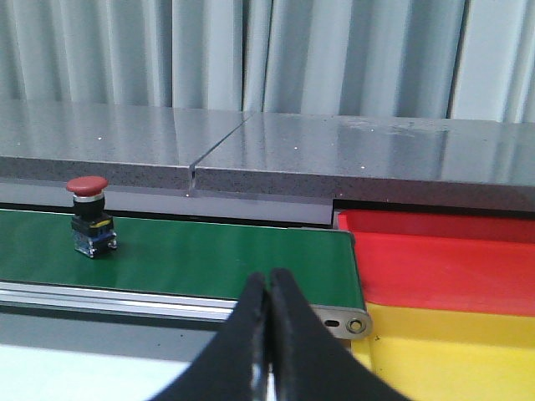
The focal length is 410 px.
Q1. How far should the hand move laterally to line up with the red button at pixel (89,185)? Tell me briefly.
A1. 18 cm to the left, more or less.

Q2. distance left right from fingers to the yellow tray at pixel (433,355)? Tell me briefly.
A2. From here, 15 cm to the right.

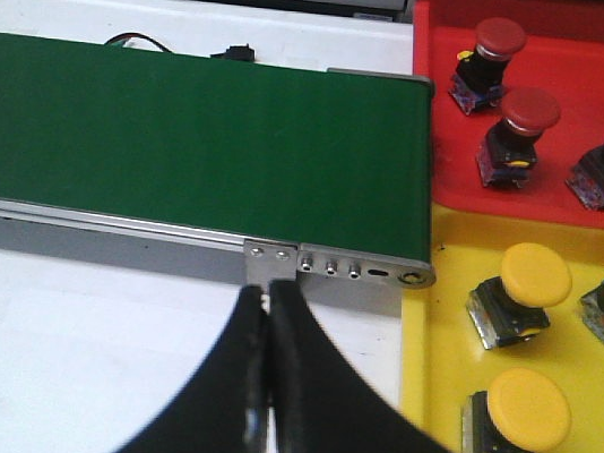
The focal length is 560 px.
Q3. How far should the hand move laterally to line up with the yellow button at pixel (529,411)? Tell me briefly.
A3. 12 cm to the right, more or less.

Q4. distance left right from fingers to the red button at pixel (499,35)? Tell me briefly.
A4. From here, 17 cm to the right.

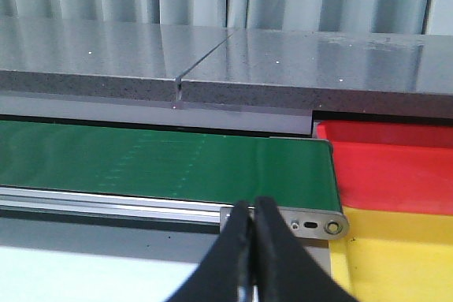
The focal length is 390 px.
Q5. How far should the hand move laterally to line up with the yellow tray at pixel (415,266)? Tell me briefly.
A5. 15 cm to the right, more or less.

